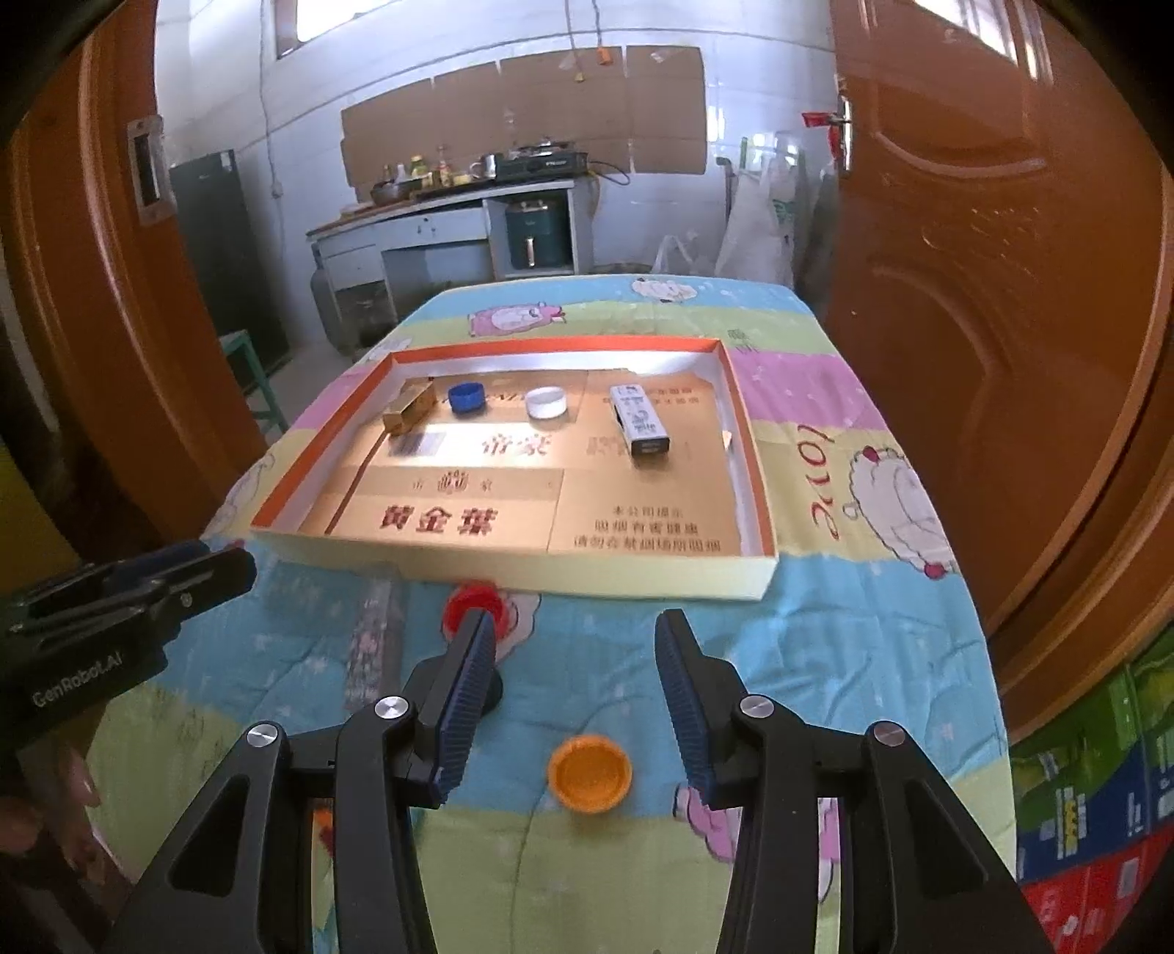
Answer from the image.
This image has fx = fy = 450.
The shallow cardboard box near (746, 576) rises 1.2 inches from the table.
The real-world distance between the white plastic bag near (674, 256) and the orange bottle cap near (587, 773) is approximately 53.4 inches.
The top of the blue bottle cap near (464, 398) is 0.6 inches above the table.
